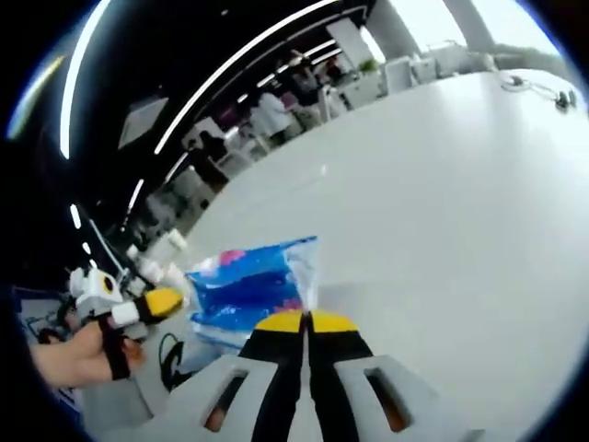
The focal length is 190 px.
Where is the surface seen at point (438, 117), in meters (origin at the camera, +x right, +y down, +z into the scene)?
(0.318, -0.253, 0.325)

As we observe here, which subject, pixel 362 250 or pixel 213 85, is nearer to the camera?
pixel 362 250

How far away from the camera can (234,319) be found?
0.488 feet

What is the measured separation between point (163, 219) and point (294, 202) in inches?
194.98

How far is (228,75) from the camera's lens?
322.2 cm

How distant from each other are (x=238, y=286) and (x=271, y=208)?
0.303 meters

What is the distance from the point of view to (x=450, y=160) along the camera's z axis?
219 millimetres

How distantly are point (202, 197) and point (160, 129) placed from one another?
2023 millimetres

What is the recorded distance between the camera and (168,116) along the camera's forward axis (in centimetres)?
301.9

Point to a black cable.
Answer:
(171,356)

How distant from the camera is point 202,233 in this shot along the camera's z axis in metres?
0.681

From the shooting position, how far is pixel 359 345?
7.1cm

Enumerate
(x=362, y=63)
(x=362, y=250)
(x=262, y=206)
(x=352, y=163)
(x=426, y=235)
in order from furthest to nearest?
(x=362, y=63)
(x=262, y=206)
(x=352, y=163)
(x=362, y=250)
(x=426, y=235)

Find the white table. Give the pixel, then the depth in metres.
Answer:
(442, 211), 0.179 metres

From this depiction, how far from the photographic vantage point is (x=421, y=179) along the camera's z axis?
234mm

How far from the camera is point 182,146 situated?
383.6cm

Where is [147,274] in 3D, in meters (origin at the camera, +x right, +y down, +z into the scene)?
(-0.371, 0.119, 0.341)

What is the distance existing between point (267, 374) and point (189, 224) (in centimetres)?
477.1
